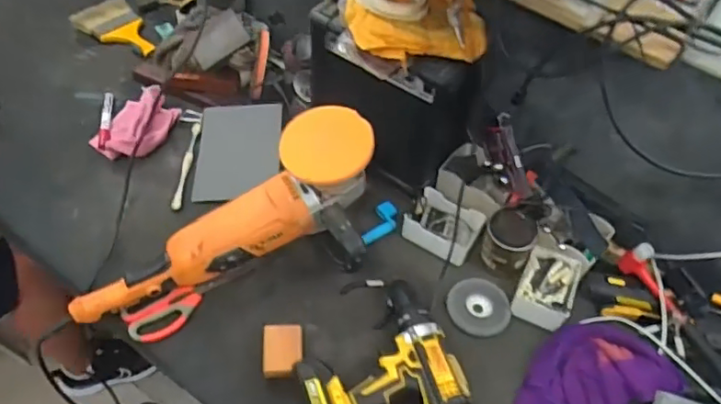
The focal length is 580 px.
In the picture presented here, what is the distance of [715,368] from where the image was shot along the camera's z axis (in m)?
0.779

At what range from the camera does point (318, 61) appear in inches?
34.85

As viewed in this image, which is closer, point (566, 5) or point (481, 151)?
point (566, 5)

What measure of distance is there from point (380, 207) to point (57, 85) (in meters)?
0.644

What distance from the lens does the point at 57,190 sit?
90.6cm

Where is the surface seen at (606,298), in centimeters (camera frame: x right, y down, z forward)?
(36.3, 14.3, 85.0)

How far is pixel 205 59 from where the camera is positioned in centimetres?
98.8

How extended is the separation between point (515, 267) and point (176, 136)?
61.4 centimetres

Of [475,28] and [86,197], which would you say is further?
[86,197]

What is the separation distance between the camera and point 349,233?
2.521ft

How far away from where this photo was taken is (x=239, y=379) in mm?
753

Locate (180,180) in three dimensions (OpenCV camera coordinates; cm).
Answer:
(-29.6, -3.6, 94.8)

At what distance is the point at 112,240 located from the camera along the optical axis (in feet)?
2.905

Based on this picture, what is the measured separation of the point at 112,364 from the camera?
1.397 m

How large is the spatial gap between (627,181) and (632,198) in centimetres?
3.8

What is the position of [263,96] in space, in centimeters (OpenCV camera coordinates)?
(-17.2, -18.6, 101.8)

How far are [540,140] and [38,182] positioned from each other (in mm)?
791

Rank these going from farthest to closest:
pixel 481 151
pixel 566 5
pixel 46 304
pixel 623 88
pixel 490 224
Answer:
pixel 46 304, pixel 481 151, pixel 490 224, pixel 623 88, pixel 566 5

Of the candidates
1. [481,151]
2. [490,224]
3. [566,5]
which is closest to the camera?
[566,5]

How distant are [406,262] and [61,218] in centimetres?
53.3

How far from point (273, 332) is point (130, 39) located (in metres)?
0.712

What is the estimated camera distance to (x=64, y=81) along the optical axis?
1080mm

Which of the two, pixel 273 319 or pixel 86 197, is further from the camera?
pixel 86 197
